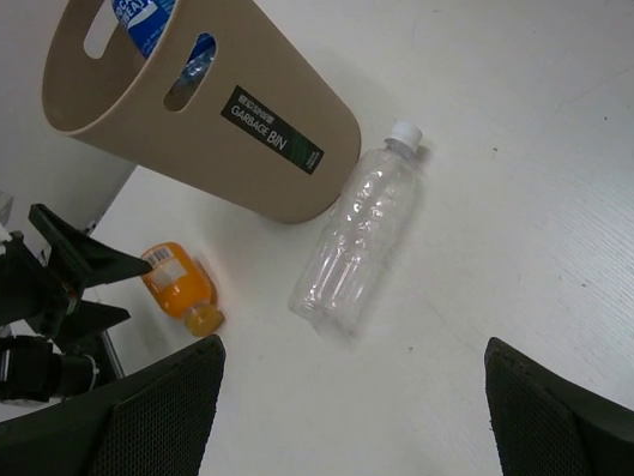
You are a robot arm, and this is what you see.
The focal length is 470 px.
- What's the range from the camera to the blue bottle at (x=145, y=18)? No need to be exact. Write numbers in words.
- Thirty-eight centimetres.
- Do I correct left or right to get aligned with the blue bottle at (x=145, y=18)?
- Left.
